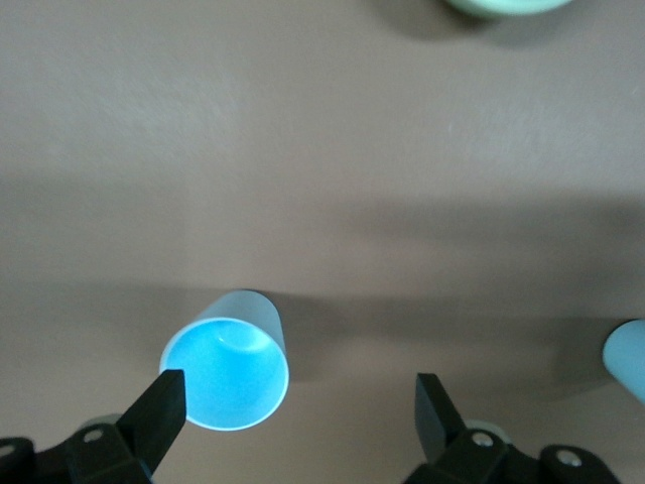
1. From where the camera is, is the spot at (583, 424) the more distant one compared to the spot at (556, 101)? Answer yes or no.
yes
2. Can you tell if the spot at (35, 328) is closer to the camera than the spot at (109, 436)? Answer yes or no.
no
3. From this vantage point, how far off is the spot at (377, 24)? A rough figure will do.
The spot at (377, 24) sits about 11 in away.
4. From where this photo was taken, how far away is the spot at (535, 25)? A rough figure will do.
That's 11 in.
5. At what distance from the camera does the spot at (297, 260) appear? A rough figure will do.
Roughly 12 in.
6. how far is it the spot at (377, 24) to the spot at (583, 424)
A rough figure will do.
The distance is about 15 in.
